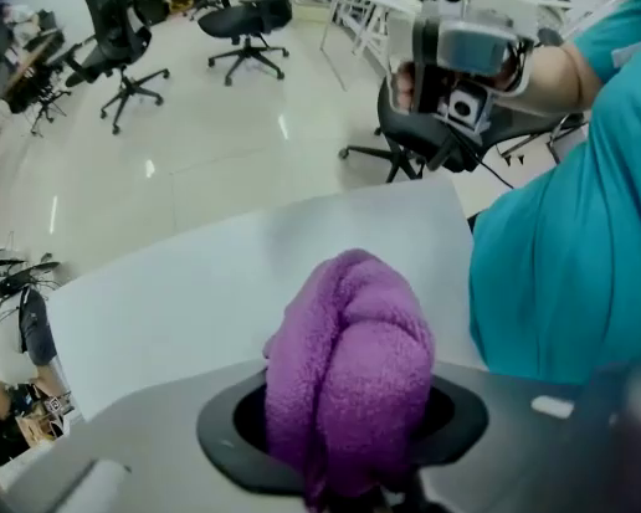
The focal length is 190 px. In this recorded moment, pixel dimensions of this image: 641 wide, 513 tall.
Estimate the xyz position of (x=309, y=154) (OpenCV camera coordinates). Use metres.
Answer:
(-0.075, -0.664, 1.145)

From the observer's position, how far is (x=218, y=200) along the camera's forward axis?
1005 millimetres

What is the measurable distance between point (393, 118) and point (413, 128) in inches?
3.84

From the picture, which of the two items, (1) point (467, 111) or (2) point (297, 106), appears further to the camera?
(2) point (297, 106)

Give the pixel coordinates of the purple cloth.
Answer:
(354,364)

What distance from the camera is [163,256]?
226mm

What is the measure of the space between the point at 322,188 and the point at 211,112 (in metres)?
0.992

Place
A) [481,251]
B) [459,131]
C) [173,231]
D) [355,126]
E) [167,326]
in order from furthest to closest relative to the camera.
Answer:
[355,126], [173,231], [459,131], [481,251], [167,326]

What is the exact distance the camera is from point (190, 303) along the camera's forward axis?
0.228m

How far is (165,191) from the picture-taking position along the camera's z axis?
0.945m

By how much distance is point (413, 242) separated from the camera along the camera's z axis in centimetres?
31.2

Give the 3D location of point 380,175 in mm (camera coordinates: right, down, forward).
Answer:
(412, -567, 1214)

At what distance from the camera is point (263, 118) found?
1125 millimetres

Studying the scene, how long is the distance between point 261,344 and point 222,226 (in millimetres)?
173

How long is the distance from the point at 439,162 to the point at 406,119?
0.237m

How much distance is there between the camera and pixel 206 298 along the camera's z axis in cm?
23.4

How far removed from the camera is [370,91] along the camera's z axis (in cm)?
134.0

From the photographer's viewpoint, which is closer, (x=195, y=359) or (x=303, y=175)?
(x=195, y=359)
